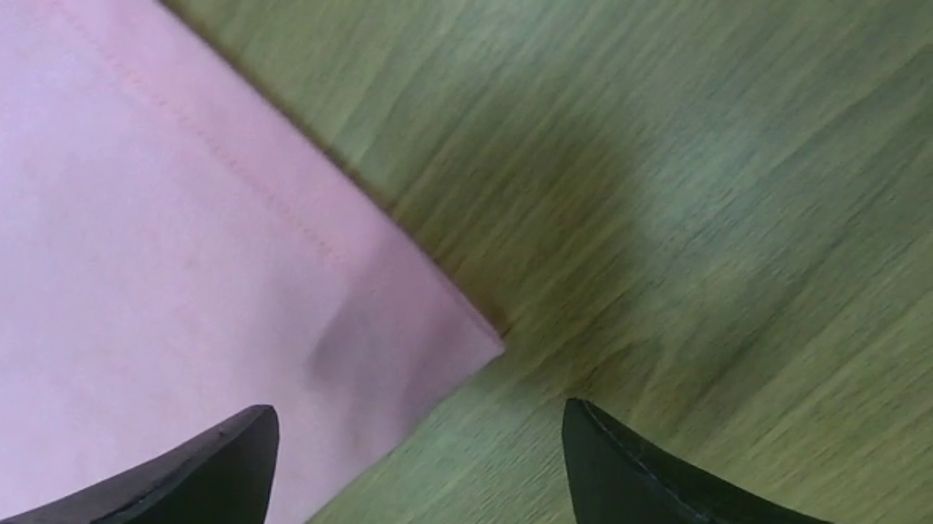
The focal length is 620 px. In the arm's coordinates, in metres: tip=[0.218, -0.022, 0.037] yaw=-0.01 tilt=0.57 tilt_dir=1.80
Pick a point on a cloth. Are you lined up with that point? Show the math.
Cloth: at (163, 265)
Spot straight below the gripper: (429, 393)
Gap right in the picture ≈ -0.069 m
Gap up in the picture ≈ 0.034 m
Picture right, in the arm's axes = (cos(yaw), sin(yaw)) = (cos(-0.01), sin(-0.01)) = (1.000, -0.010)
Picture up, in the arm's axes = (-sin(yaw), cos(yaw)) = (0.010, 1.000)
Move = gap right × picture right + gap up × picture up = -0.069 × (1.000, -0.010) + 0.034 × (0.010, 1.000) = (-0.069, 0.035) m
New position = tip + move = (0.218, -0.022) + (-0.069, 0.035) = (0.149, 0.013) m
Distance to move = √((-0.069)² + 0.035²) = 0.077 m
Lined up (within 0.02 m)? 0.077 ≥ 0.02, so no
